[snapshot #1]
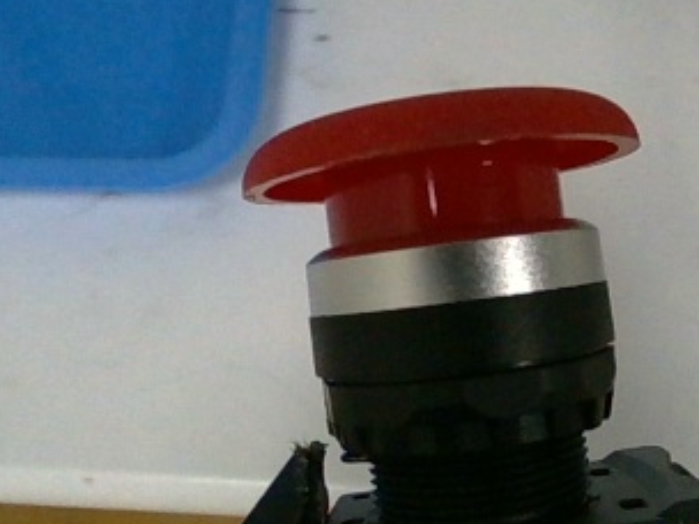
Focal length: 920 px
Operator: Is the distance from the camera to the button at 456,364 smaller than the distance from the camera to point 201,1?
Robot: yep
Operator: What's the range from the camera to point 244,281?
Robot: Somewhere near 34.1 cm.
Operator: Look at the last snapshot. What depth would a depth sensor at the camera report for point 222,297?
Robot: Roughly 33.9 cm from the viewpoint.
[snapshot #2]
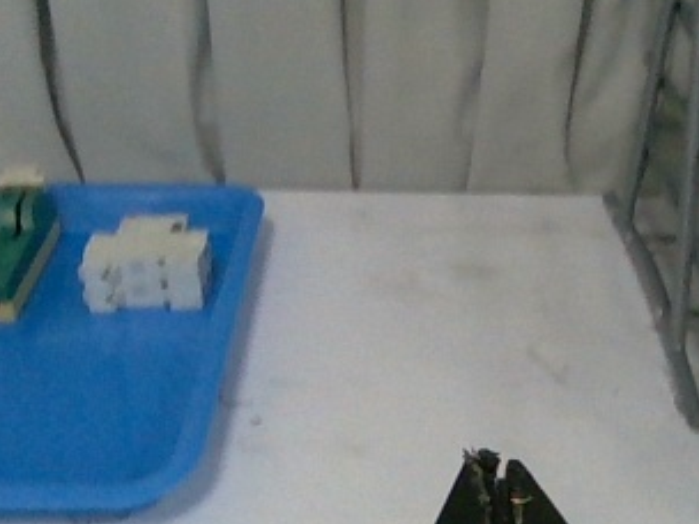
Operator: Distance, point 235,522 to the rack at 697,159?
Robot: Looks like 30.4 cm.
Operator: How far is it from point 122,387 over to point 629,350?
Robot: They're about 30.5 cm apart.
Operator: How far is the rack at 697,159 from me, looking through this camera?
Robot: Around 48.2 cm.
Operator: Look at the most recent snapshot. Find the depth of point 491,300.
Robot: Somewhere near 61.2 cm.
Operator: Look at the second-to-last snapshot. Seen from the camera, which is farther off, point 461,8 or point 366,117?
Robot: Point 461,8 is more distant.
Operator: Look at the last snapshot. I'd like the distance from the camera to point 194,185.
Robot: Roughly 69.2 cm from the viewpoint.
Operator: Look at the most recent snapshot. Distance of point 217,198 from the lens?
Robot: Around 68.3 cm.
